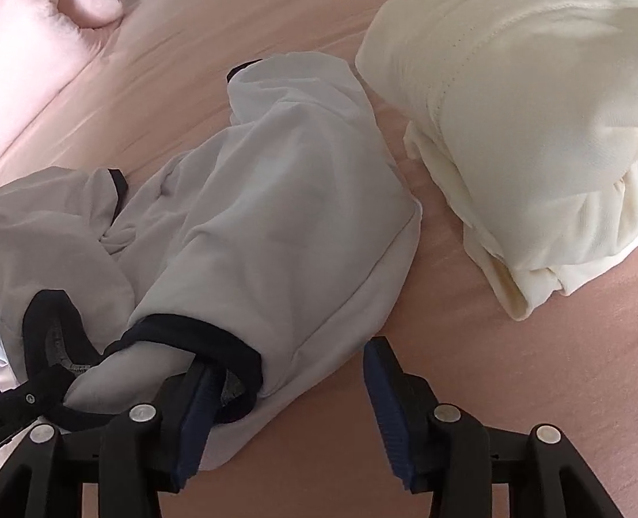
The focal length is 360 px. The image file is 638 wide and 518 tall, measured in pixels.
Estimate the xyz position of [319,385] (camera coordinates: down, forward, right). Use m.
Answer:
(0.051, 0.140, 0.001)

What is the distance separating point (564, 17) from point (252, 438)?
0.189 meters

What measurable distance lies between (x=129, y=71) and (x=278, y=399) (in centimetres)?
52.4

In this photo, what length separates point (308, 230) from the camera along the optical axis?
0.430 ft

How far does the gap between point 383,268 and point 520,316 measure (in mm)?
56

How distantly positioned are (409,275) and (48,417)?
0.167m

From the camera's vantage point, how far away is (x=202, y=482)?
0.139 metres

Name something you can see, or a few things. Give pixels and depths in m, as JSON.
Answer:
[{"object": "pink pillow", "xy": [11, 71], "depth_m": 0.499}]

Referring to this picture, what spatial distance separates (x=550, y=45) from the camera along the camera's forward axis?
0.216 feet

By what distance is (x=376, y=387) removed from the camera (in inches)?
3.98

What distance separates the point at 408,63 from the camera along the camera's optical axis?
97 millimetres

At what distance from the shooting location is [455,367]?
0.122 metres

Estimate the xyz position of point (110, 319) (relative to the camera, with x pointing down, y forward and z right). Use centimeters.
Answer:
(3.4, 17.3, -11.4)

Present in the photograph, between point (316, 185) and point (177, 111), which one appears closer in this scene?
point (316, 185)

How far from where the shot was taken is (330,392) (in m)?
0.137

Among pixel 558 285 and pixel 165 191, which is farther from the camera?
pixel 165 191

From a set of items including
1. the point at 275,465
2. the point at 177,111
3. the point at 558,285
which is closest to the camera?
the point at 558,285

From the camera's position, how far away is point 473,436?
7.0cm
